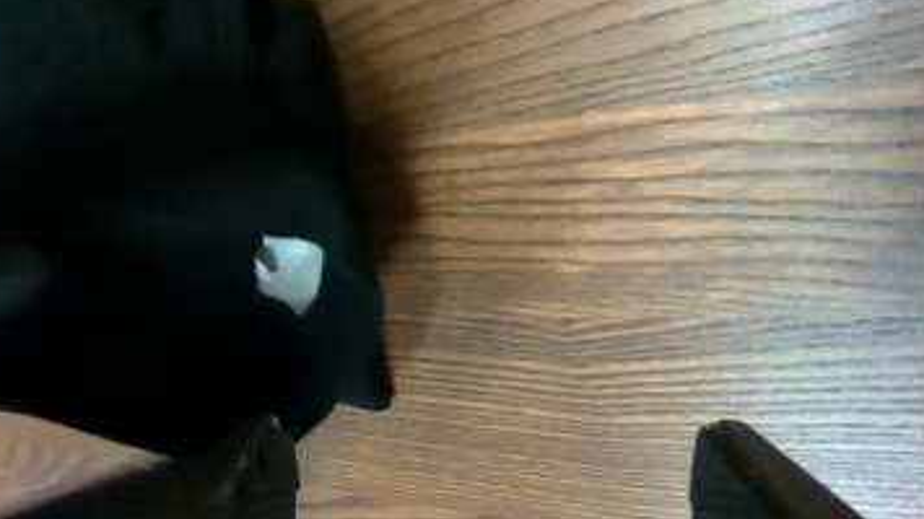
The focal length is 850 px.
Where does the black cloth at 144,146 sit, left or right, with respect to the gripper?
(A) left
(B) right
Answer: A
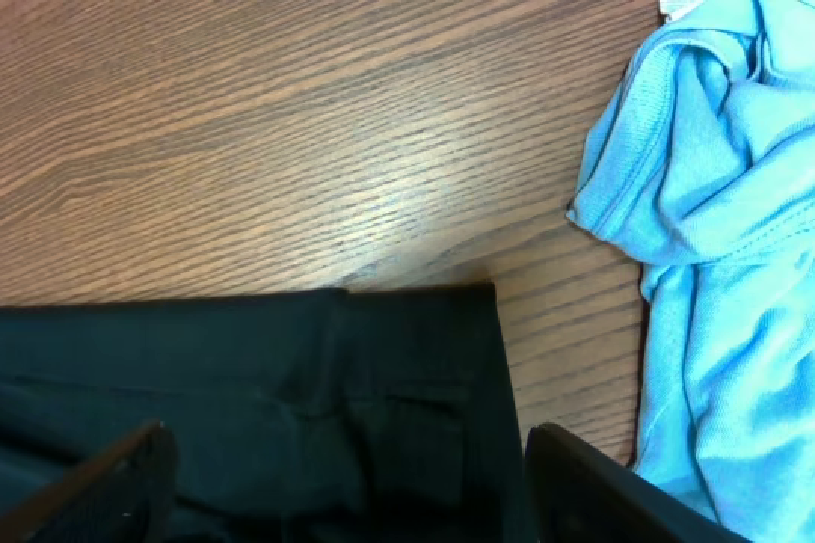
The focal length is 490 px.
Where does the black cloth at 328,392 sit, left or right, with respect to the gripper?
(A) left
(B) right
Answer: A
